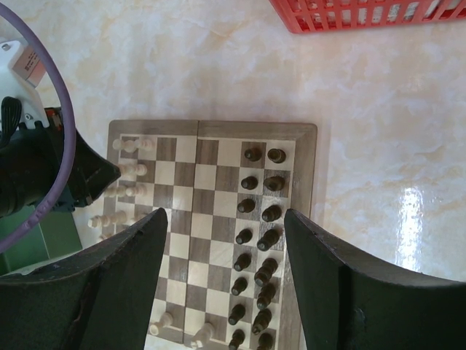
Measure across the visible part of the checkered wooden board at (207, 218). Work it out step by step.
True size ≈ 25.2 cm
Endpoints: (203, 323), (212, 122)
Apparent size = √((212 − 203)² + (323 − 122)²) = 201 px
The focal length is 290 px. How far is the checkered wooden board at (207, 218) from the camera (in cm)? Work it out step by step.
Distance = focal length × true size ÷ apparent size = 290 × 25.2 ÷ 201 = 36.4 cm
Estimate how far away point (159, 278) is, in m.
0.377
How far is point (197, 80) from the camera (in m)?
0.387
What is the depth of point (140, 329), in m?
0.104
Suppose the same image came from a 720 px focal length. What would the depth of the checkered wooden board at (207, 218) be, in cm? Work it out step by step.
Distance = focal length × true size ÷ apparent size = 720 × 25.2 ÷ 201 = 90.3 cm
